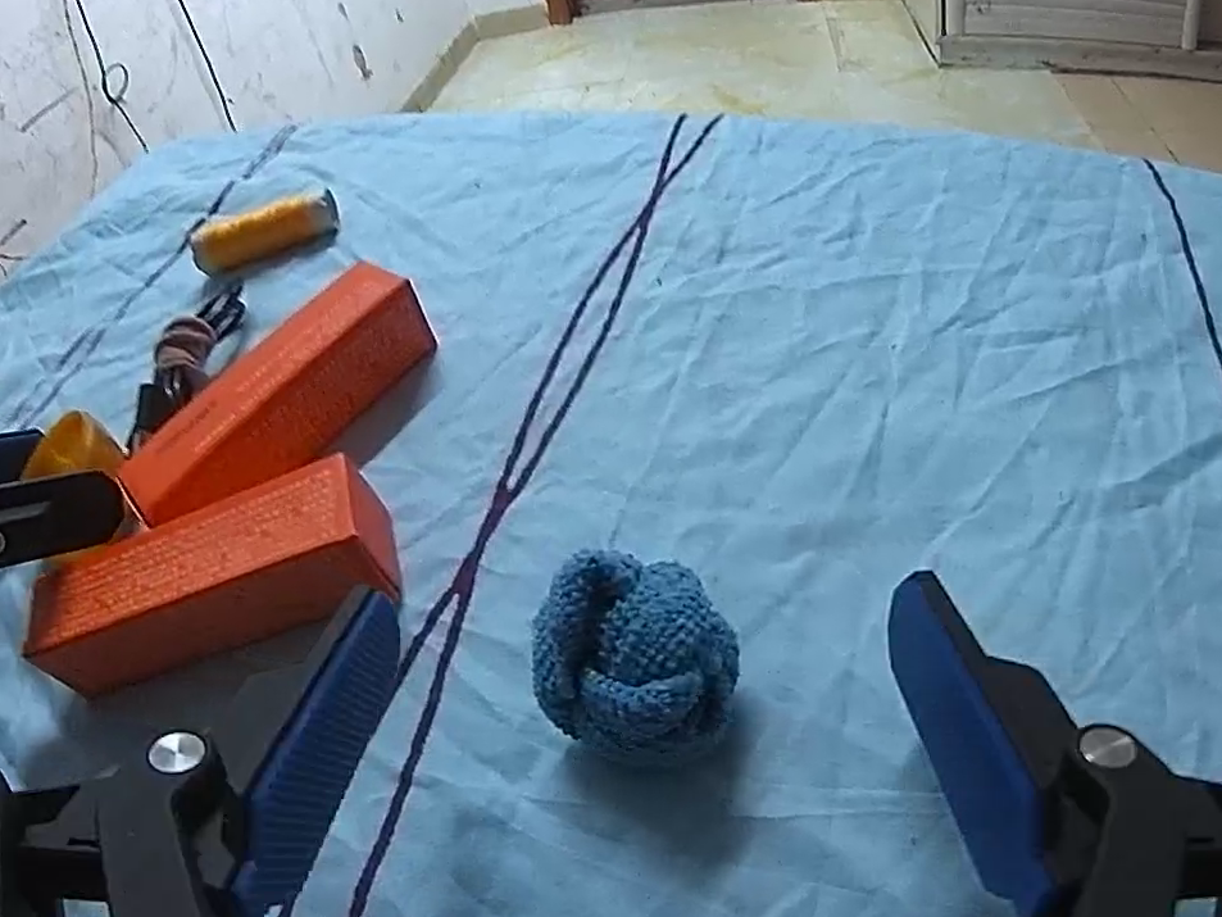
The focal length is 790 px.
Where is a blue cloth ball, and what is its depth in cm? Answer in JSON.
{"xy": [636, 666], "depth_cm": 11.4}
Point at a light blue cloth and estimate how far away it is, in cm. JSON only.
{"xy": [872, 358], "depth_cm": 18.5}
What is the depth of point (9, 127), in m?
0.83
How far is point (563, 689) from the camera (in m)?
0.12
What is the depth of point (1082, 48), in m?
1.73
